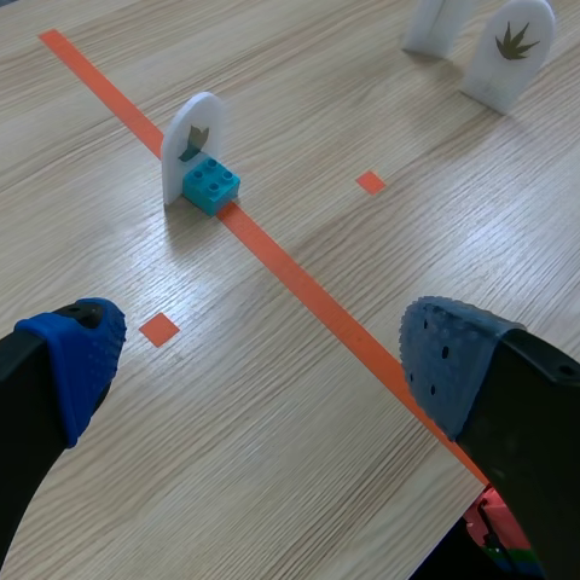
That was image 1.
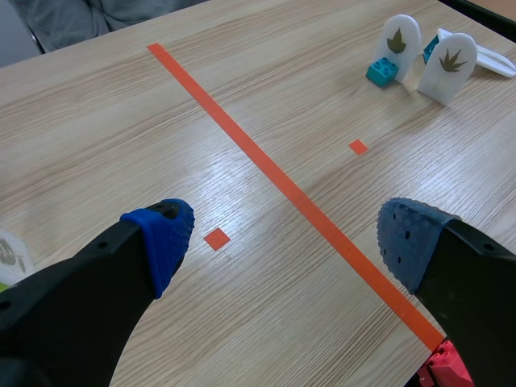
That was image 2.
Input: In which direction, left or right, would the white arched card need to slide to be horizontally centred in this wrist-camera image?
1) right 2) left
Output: 2
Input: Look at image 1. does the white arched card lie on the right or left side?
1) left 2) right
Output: 1
